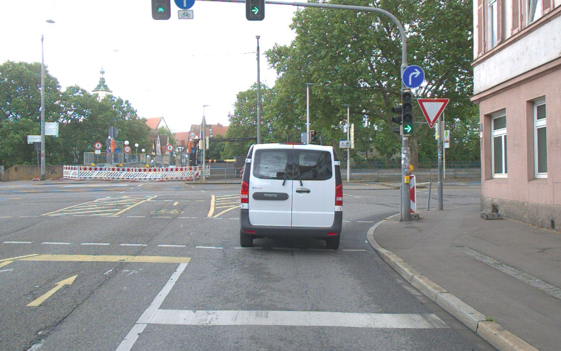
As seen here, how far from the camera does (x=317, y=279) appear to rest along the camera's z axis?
7069mm

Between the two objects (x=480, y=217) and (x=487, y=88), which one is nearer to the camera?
(x=480, y=217)

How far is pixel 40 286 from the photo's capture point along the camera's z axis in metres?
6.36

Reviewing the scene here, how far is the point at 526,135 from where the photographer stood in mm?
12729

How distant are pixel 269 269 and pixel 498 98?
969 centimetres

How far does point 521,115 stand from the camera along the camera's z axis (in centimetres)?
1300

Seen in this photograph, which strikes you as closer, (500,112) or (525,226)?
(525,226)

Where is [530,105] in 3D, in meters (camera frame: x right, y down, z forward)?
(6.08, -1.62, 12.60)

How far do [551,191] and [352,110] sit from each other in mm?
34670

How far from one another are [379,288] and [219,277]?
7.10 ft

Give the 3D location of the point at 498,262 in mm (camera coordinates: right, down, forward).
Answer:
(3397, 1282, 8106)

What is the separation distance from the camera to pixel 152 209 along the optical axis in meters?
16.6

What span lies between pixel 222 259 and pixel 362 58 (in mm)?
35518

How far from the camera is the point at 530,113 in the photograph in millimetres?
12618

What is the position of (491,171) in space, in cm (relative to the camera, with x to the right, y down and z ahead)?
(626, -11, 1541)

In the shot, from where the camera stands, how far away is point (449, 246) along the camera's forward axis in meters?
9.49

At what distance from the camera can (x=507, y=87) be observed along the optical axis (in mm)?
13601

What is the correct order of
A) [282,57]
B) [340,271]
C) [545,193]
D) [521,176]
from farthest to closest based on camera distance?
1. [282,57]
2. [521,176]
3. [545,193]
4. [340,271]

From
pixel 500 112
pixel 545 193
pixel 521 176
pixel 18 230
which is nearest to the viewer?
pixel 18 230

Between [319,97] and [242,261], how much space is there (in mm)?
33732

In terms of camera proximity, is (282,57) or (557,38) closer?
(557,38)

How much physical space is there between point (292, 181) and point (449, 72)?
36.3 m

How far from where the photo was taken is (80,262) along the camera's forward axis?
25.6 feet
